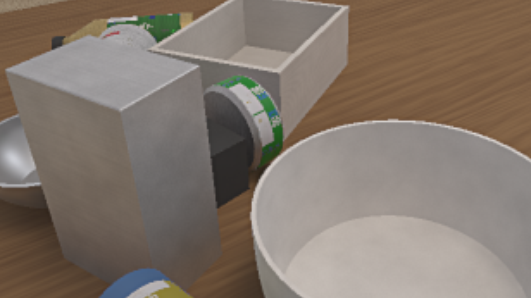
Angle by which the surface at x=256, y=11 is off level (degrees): 90
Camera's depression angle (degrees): 34
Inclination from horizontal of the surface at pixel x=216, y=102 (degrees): 89
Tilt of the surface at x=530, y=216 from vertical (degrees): 6
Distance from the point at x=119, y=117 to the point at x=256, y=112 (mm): 179
